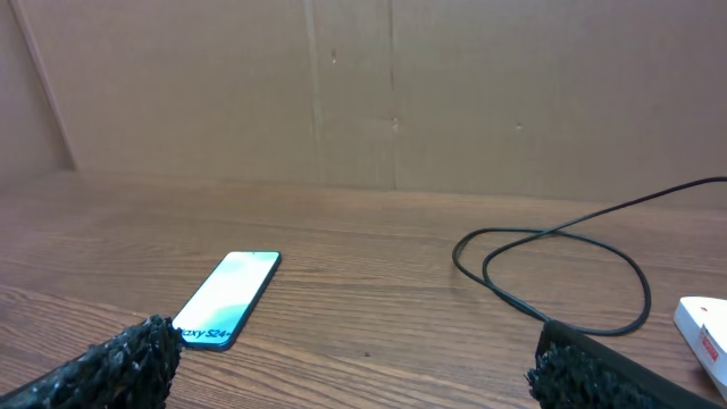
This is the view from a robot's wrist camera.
Relative to my gripper, is the phone on the left or the right?
Left
Forward gap along the tool axis between gripper tips and the phone (cm)? No need to be exact.
22 cm
